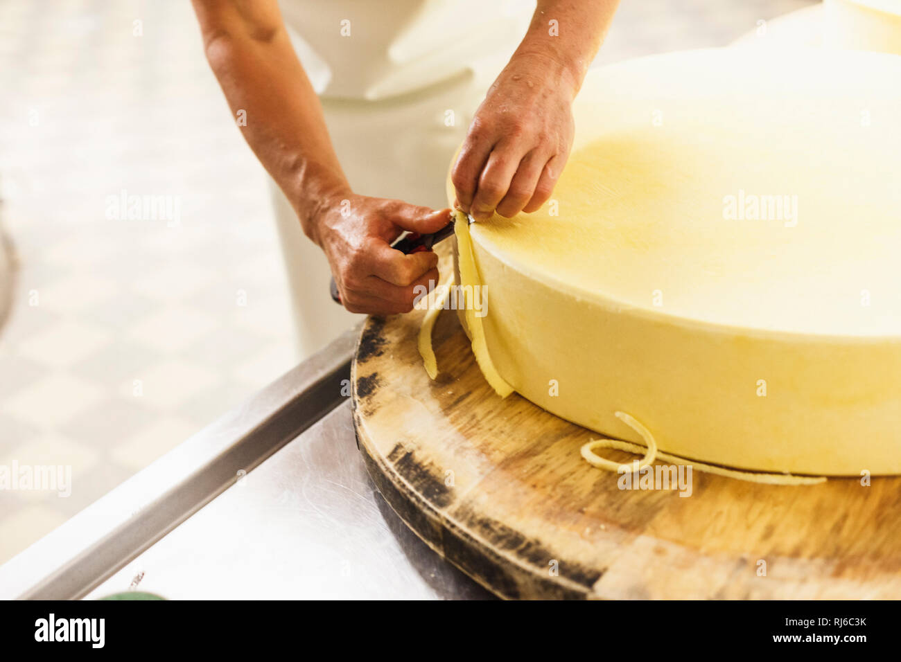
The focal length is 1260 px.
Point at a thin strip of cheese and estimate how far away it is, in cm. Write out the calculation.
Location: (666, 457)
Edge pixels: (583, 444), (825, 482)
Apparent size = sqrt((825 - 583)**2 + (482 - 444)**2) = 245 px
Real size ~ 20.2 cm
Distance = focal length * real size / apparent size = 1260 * 20.2 / 245 = 103.9 cm
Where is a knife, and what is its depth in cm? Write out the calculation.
Location: (410, 246)
Edge pixels: (329, 291), (469, 215)
Apparent size = sqrt((469 - 329)**2 + (291 - 215)**2) = 159 px
Real size ~ 14.9 cm
Distance = focal length * real size / apparent size = 1260 * 14.9 / 159 = 118.1 cm
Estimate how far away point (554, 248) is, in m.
1.066
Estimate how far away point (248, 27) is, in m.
1.375
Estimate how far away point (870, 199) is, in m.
1.065
